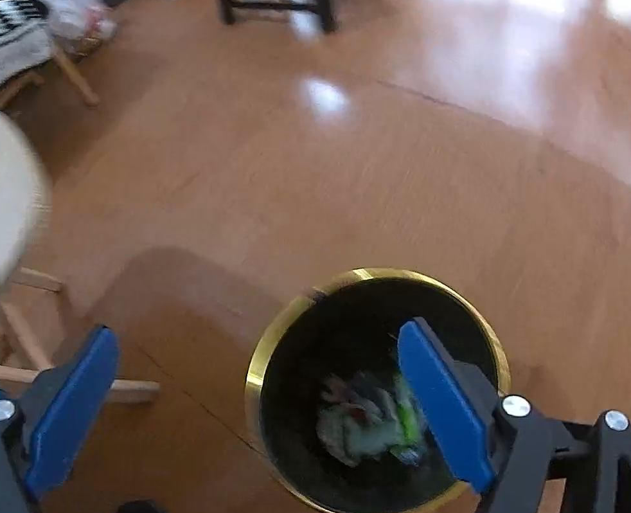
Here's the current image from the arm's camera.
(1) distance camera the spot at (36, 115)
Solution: 118.2 cm.
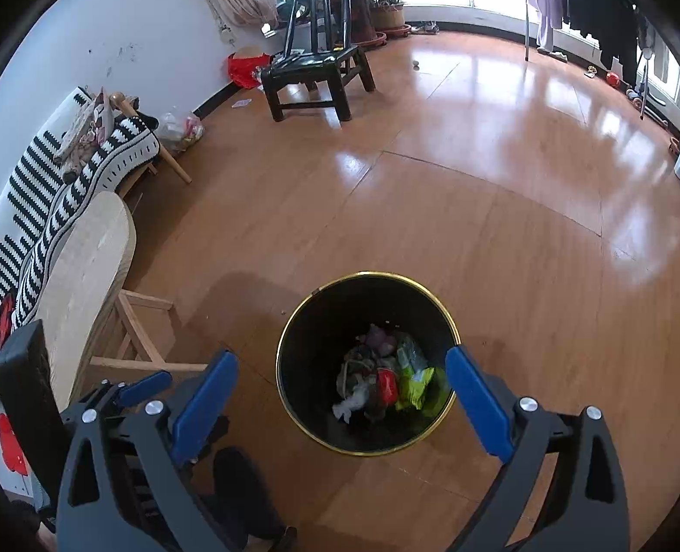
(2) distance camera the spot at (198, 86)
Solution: 139.4 cm.
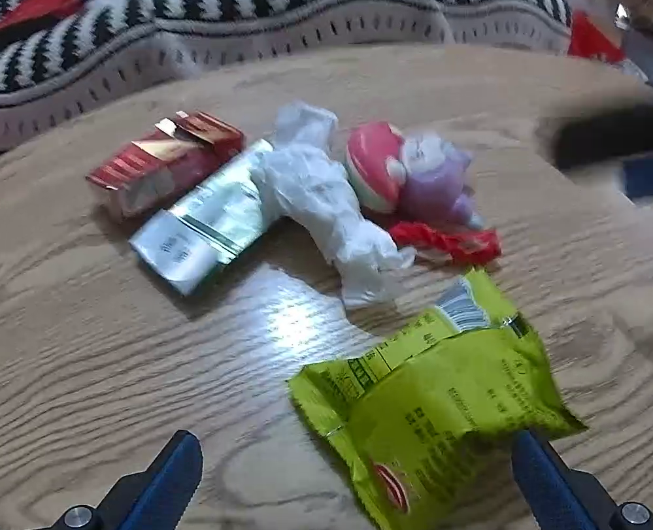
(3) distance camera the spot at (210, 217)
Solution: 20.3 cm.
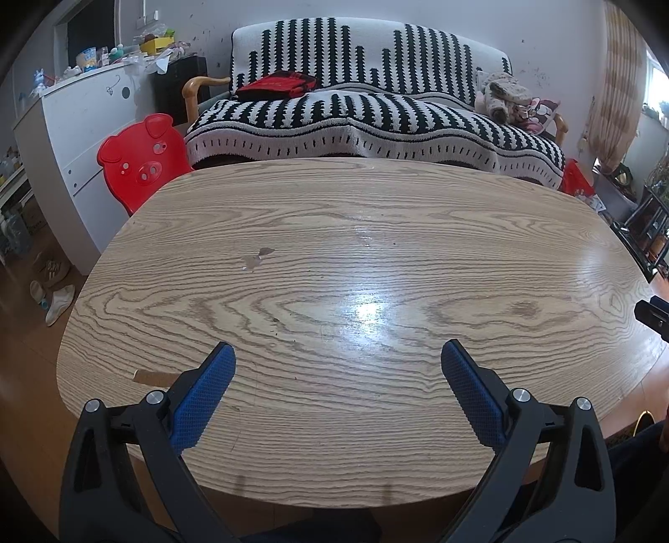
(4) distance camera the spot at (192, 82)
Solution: 66.8 cm.
